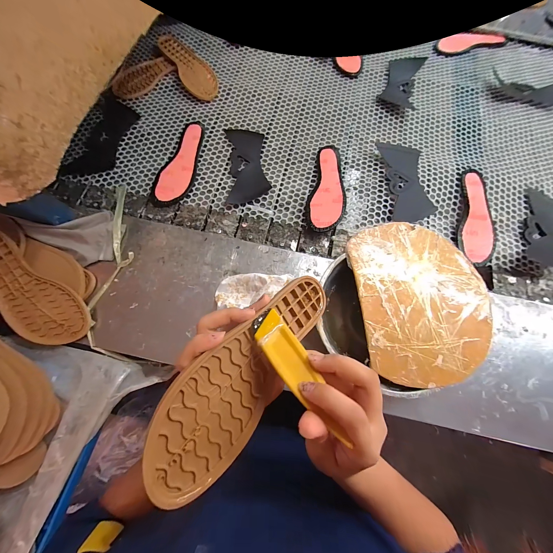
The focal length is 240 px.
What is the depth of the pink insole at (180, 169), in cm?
52.7
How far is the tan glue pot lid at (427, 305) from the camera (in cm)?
35.3
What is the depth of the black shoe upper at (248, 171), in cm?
53.9
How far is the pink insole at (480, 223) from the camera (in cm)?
50.2
